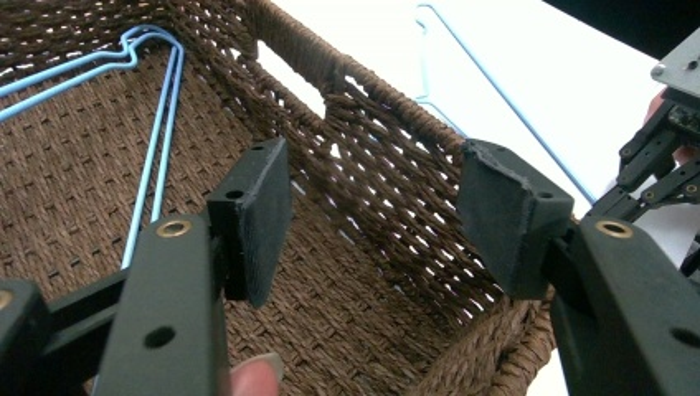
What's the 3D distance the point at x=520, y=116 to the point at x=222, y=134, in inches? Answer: about 11.7 in
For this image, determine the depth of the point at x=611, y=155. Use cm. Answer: about 36.0 cm
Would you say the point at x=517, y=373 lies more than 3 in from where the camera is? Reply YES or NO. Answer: YES
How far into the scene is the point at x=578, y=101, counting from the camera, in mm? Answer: about 408 mm
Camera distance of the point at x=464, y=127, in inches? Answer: about 13.7 in
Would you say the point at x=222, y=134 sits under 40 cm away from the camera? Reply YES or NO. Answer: YES
